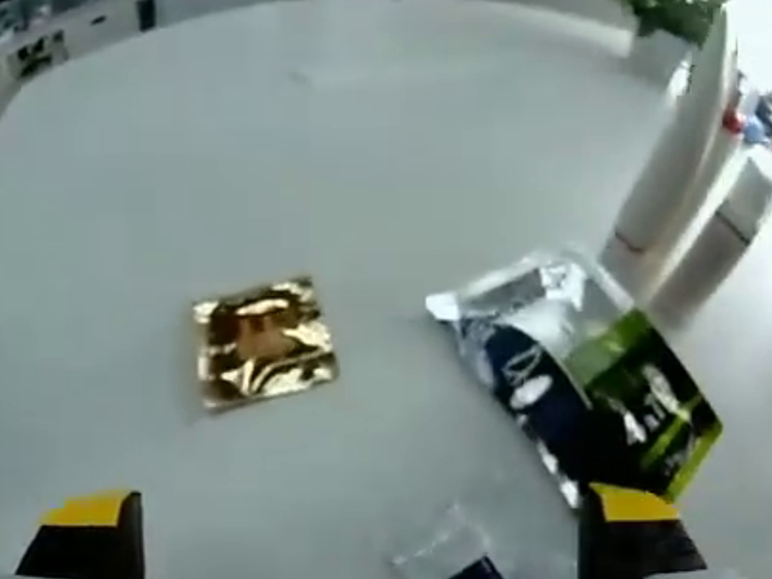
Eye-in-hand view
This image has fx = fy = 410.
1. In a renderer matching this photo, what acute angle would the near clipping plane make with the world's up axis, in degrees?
50
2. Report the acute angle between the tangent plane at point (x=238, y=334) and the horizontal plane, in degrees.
1
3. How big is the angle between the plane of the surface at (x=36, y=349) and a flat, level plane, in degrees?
0
